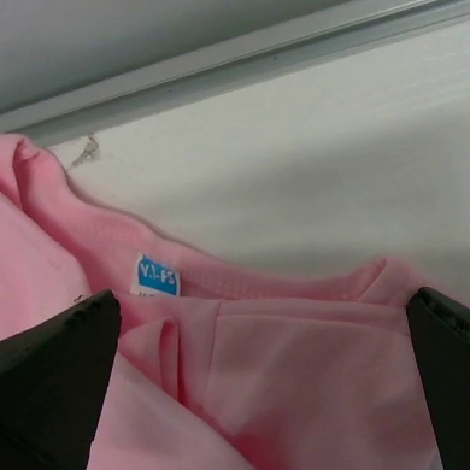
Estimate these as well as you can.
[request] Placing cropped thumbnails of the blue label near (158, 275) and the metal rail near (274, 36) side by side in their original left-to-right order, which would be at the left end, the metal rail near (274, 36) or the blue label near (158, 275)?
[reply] the blue label
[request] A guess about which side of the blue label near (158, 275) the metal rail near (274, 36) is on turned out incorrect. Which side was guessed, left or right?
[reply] left
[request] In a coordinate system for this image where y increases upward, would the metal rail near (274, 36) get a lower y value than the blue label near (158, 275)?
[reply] no
